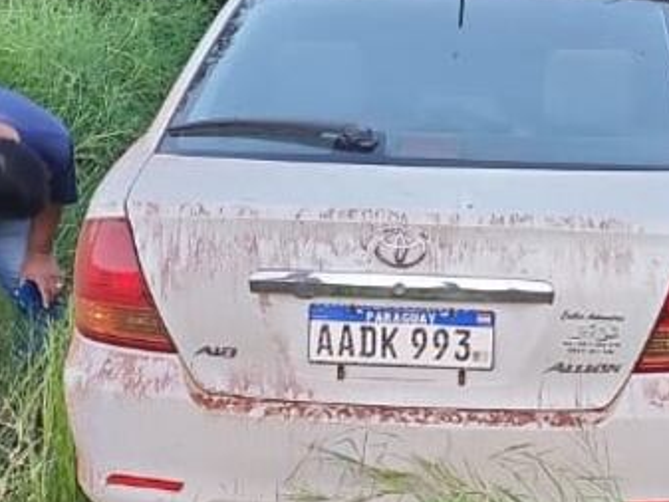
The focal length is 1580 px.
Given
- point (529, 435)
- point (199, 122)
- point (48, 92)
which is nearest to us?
point (529, 435)

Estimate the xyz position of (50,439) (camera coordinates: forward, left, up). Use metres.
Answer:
(3.56, 0.62, -0.42)

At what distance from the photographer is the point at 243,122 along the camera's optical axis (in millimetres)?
3510

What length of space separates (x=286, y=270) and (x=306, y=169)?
32 cm

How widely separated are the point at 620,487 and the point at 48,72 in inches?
142

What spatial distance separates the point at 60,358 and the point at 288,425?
3.17 ft

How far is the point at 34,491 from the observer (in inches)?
140

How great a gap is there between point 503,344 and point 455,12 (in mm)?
1100

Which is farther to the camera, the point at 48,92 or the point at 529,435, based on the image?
the point at 48,92

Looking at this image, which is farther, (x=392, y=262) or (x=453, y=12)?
(x=453, y=12)

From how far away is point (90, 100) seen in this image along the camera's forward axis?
19.6 feet

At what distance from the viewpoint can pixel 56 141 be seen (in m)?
4.25

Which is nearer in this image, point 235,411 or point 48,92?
point 235,411

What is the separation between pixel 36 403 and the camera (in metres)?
3.82

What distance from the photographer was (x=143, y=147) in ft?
11.5

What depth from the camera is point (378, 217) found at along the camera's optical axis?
3.05 m

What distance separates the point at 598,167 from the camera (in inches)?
129

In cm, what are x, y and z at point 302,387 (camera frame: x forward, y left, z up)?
(306, 6, -26)

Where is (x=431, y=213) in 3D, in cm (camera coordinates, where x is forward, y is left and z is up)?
(305, -19, 7)

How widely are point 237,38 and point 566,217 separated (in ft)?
3.80

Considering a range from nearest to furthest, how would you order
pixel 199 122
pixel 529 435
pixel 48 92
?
pixel 529 435, pixel 199 122, pixel 48 92

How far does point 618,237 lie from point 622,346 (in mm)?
208

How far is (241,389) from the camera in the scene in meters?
3.09
